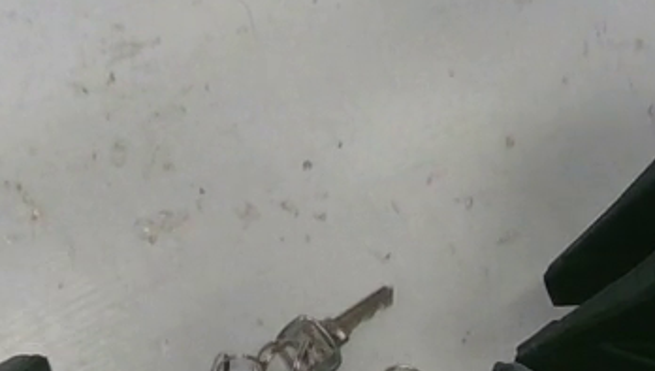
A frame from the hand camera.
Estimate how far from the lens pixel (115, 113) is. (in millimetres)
327 mm from the camera.
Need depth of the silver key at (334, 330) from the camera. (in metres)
Approximately 0.320 m.
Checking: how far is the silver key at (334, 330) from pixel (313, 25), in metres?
About 0.134 m.
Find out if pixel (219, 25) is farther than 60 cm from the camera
Nope
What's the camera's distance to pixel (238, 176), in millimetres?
Close to 332 mm.
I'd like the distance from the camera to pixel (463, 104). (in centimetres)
Looks like 37.0 cm.
